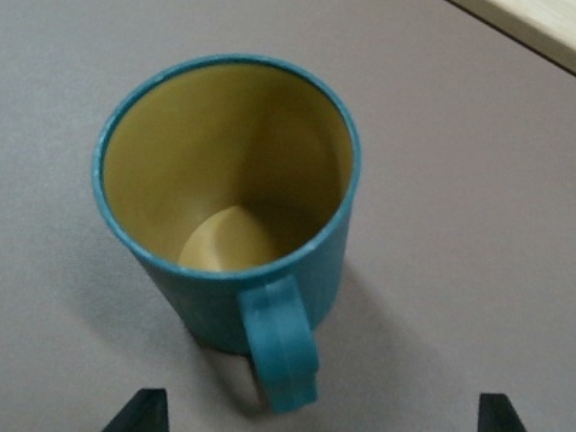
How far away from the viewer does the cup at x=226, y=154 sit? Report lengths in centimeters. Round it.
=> 23 cm
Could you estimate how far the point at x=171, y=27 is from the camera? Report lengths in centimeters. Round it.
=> 33 cm
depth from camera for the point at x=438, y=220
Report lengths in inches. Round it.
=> 10 in
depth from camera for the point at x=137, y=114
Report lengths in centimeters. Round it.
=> 19 cm
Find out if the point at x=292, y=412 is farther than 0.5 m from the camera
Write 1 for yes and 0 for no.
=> 0
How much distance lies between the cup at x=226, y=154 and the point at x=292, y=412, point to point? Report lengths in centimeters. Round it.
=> 11 cm
